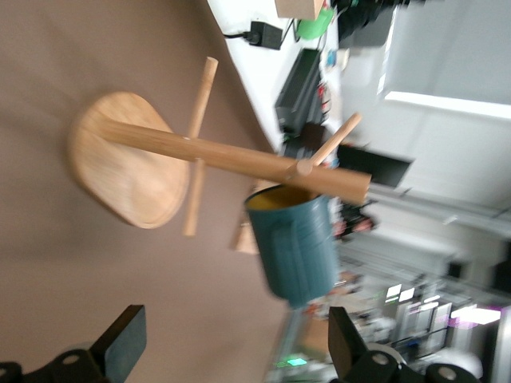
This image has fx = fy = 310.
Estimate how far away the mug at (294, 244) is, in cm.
28.5
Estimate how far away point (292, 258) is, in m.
0.267
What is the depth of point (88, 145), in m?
0.327
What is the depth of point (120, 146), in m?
0.369
